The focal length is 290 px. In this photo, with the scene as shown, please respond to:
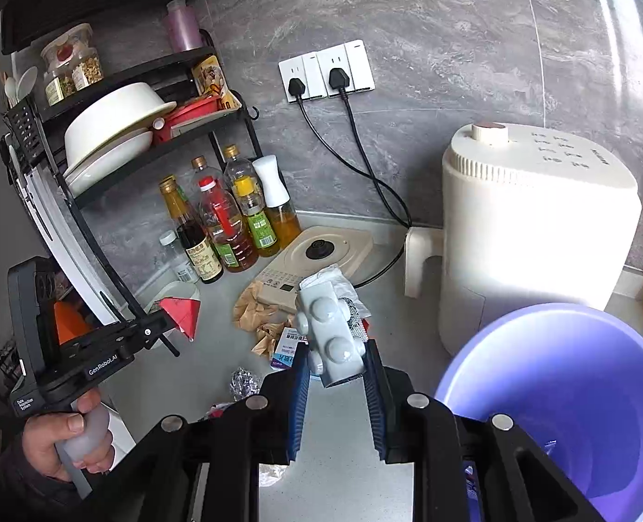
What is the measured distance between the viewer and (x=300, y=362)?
0.101 metres

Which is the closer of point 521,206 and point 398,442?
point 398,442

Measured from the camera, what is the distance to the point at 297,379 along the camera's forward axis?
91 mm

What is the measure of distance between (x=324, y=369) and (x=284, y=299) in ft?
1.192

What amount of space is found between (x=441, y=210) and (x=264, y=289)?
0.342 metres

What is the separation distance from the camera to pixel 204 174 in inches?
23.37

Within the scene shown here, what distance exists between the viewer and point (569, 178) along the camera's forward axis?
0.451 ft

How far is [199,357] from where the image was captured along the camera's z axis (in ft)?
1.439

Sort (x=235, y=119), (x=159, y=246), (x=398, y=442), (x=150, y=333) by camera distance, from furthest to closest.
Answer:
(x=159, y=246) → (x=235, y=119) → (x=150, y=333) → (x=398, y=442)

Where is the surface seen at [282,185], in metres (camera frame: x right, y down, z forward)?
(-0.082, -0.158, 0.575)

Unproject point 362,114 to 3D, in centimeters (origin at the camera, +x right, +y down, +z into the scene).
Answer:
(6.6, -24.7, 43.0)

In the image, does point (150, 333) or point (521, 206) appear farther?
point (150, 333)

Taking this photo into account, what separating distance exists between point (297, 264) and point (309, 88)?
0.327 metres

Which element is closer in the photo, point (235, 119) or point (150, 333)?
point (150, 333)

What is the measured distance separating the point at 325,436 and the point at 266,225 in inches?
17.27

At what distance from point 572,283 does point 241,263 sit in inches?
22.99

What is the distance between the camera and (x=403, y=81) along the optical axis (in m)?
0.354

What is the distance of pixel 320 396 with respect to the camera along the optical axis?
336 mm

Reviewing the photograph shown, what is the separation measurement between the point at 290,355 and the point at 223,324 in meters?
0.184

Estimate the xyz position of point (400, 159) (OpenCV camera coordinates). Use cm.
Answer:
(13.1, -17.2, 44.5)

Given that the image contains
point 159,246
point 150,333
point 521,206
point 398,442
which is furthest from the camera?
point 159,246

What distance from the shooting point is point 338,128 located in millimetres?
471

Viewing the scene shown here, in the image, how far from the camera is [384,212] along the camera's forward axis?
53.3 centimetres
